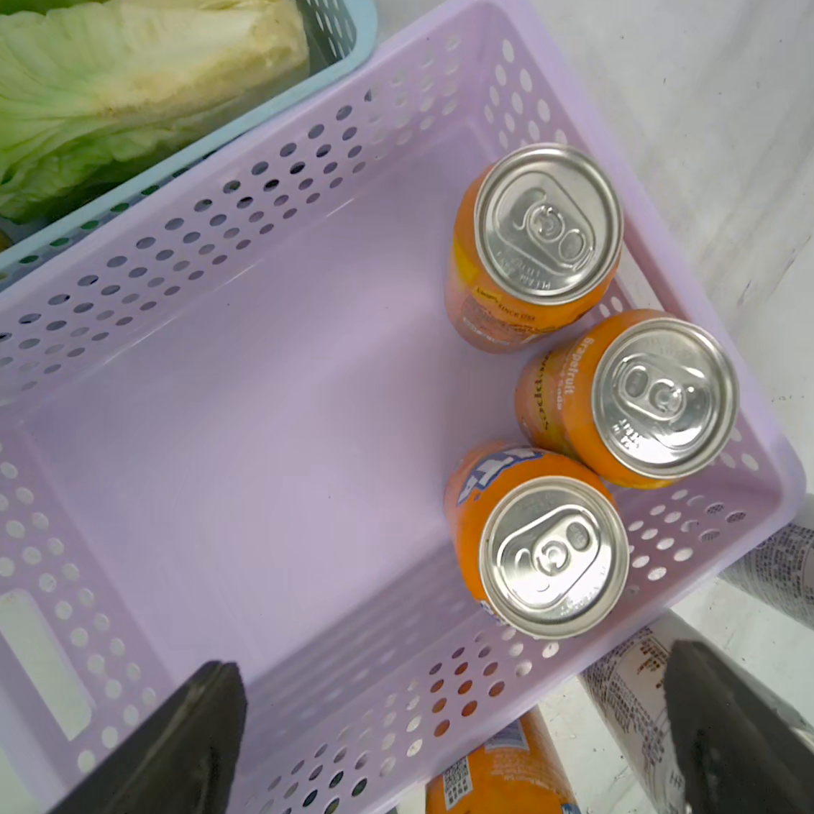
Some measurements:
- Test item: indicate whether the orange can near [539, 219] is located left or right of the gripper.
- right
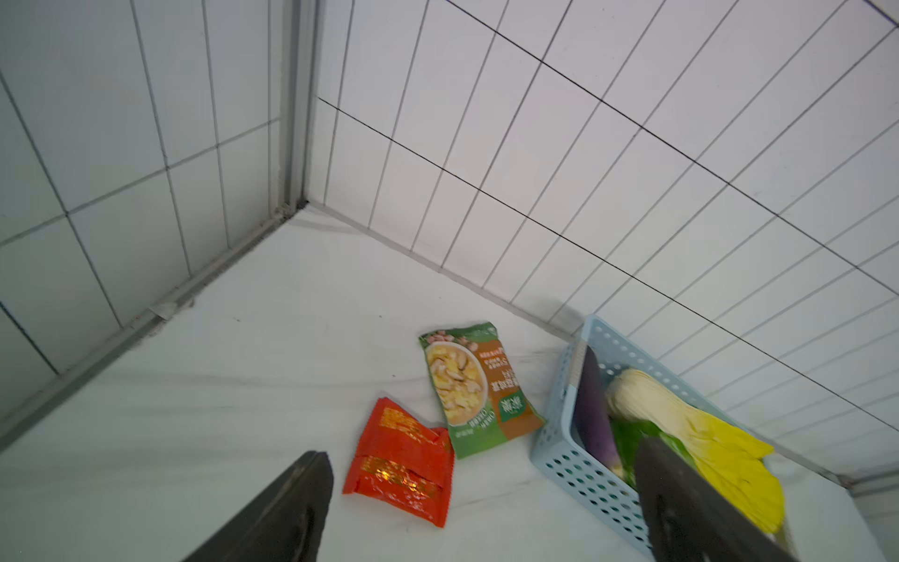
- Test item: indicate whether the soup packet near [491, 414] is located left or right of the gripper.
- right
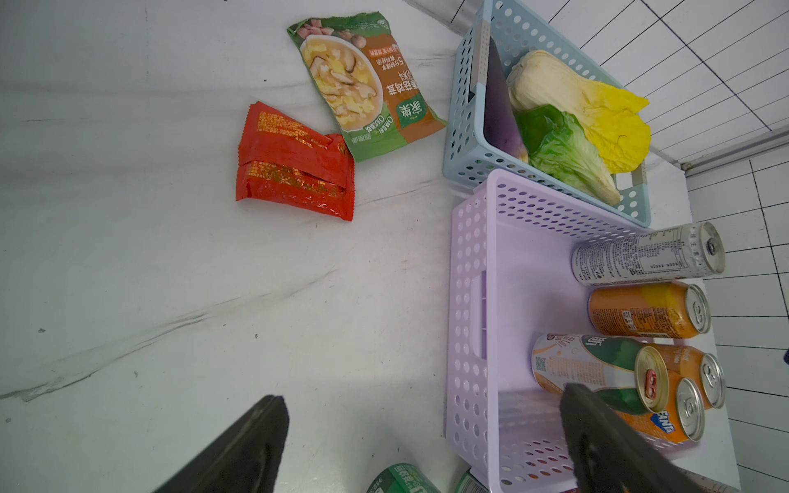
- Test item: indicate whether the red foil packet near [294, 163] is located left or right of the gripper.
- left
